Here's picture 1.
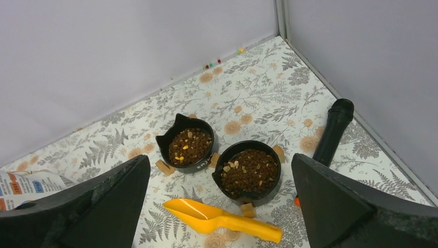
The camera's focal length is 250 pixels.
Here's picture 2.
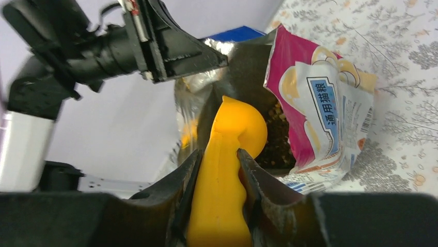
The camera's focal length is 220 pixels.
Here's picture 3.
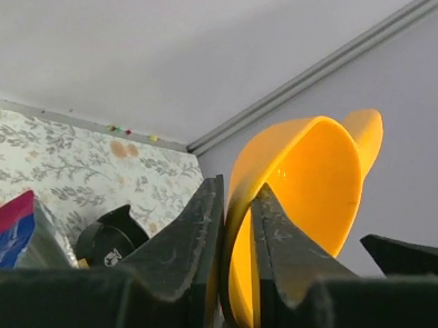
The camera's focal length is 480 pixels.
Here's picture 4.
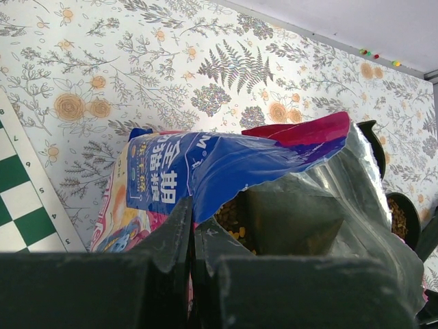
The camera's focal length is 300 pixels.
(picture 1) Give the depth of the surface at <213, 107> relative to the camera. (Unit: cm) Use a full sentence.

In camera coordinates, the surface at <213, 107> has a depth of 66.9 cm.

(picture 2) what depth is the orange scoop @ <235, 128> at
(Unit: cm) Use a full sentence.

The picture puts the orange scoop @ <235, 128> at a depth of 17.3 cm.

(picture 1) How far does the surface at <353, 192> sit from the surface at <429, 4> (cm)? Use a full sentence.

The surface at <353, 192> lies at a distance from the surface at <429, 4> of about 35.7 cm.

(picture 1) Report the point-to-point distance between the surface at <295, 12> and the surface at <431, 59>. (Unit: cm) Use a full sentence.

Taking depth into account, the surface at <295, 12> and the surface at <431, 59> are 38.2 cm apart.

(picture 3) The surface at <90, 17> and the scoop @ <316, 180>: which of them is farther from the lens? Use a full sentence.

Of the surface at <90, 17> and the scoop @ <316, 180>, the more distant from the viewpoint is the surface at <90, 17>.

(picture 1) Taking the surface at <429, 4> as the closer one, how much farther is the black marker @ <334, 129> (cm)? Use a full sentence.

The additional distance from the camera to the black marker @ <334, 129>, beyond the surface at <429, 4>, is 18.5 cm.

